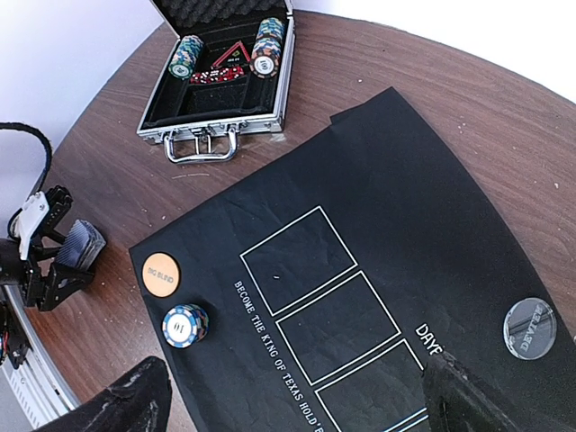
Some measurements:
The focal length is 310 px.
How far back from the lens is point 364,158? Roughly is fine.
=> 31cm.
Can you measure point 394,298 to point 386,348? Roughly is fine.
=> Approximately 5cm.
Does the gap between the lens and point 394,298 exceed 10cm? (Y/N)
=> Y
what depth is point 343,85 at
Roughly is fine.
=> Roughly 37cm from the viewpoint.
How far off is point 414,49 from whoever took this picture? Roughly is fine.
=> Close to 37cm.
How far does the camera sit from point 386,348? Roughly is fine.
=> About 25cm.
